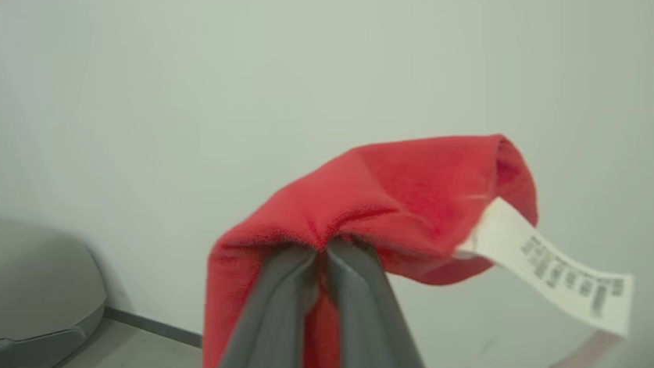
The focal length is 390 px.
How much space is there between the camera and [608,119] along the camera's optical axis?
40.1cm

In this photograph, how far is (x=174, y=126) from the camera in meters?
0.653

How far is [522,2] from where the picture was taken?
1.317 ft

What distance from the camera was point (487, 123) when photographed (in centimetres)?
45.6

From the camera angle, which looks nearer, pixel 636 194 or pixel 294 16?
pixel 636 194

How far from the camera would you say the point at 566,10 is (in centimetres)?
38.6

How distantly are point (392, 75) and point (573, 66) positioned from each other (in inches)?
7.42

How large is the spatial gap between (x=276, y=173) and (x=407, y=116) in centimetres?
23.4

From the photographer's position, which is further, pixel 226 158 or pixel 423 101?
pixel 226 158

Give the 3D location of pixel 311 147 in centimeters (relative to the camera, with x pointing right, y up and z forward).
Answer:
(-2.3, 5.5, 57.8)

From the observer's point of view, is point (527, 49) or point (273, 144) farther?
point (273, 144)

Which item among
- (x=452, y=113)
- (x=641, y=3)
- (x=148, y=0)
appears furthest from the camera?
(x=148, y=0)

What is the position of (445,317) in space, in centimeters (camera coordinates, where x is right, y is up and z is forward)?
(17.3, -19.4, 57.7)

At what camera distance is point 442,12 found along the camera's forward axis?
439 mm

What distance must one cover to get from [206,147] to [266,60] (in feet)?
0.624

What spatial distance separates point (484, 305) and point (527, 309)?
0.167ft

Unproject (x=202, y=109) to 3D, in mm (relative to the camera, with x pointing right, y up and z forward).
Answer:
(-202, 122, 623)

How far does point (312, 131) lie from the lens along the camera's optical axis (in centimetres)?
57.0

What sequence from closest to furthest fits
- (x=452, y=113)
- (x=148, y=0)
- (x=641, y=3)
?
(x=641, y=3) → (x=452, y=113) → (x=148, y=0)

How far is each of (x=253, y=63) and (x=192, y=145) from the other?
189mm

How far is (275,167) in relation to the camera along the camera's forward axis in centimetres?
62.5

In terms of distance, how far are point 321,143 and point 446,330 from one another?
1.092 feet

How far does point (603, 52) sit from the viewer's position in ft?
1.259
